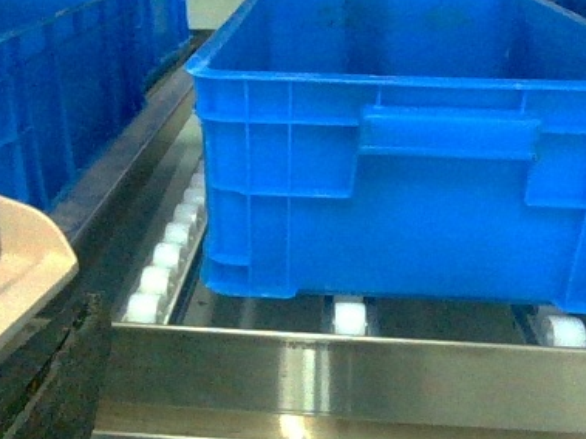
**Question:** Taking point (x=17, y=296) as the closer one, how much farther is point (x=497, y=44)? I need it in inches. Just the number.
**Answer:** 17.0

**Question:** Taking point (x=401, y=235) as the closer one, how much farther is point (x=155, y=279)? I need it in inches. Just the number.
**Answer:** 2.7

**Question:** Taking point (x=364, y=201) as the closer one, how much farther is point (x=266, y=45)? I need it in inches. Just the number.
**Answer:** 12.6

**Question:** Find the depth of point (x=543, y=133). I need it in inches. Just the number.
**Answer:** 14.7

